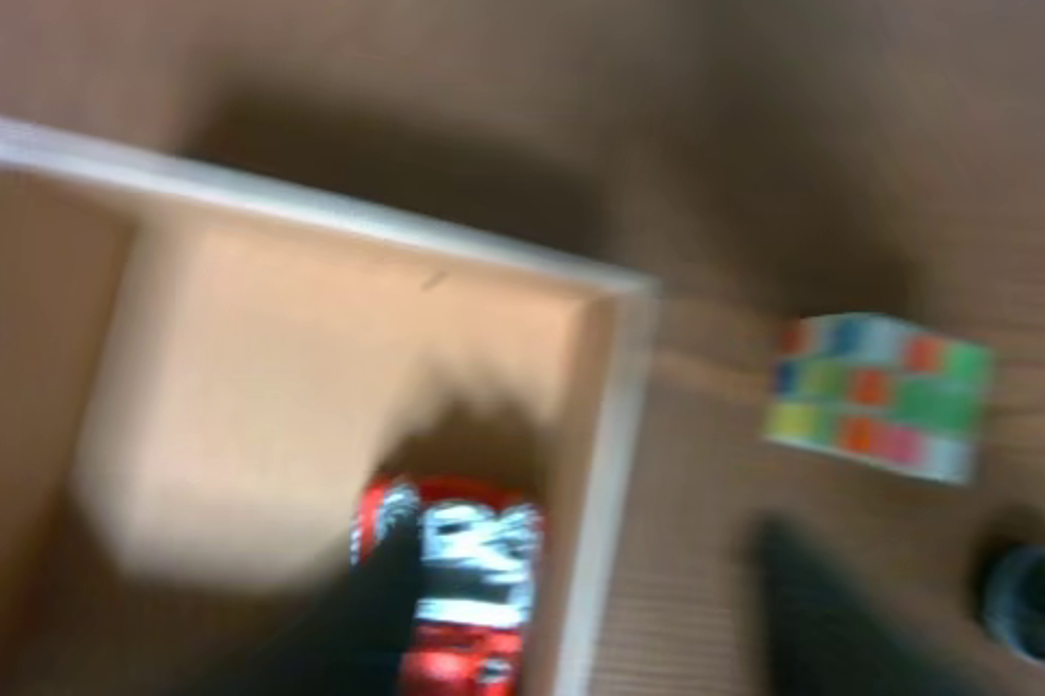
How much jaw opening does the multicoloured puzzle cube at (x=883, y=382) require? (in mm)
Best guess: 57 mm.
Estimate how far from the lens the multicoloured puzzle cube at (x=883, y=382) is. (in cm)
Somewhere near 27.9 cm.
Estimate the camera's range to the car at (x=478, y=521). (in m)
Somewhere near 0.269 m.
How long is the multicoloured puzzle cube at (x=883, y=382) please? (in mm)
Around 83 mm, longest side.
